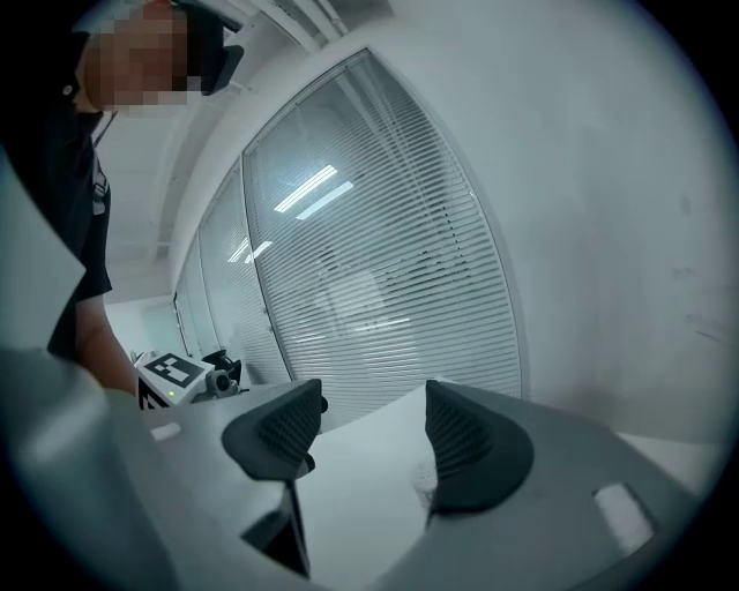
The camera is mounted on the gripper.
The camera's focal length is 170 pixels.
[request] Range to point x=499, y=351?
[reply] Roughly 50.5 centimeters
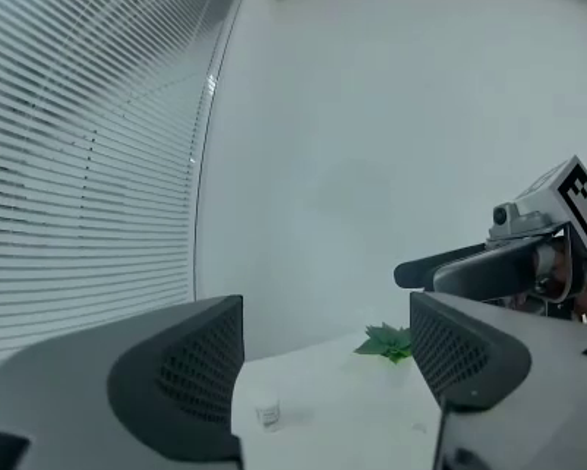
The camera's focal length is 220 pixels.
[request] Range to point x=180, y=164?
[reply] Roughly 74.9 centimeters
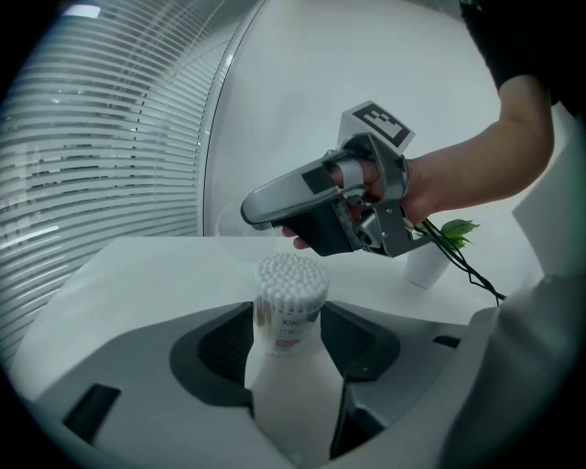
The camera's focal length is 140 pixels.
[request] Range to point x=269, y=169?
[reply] Roughly 50.8 centimeters
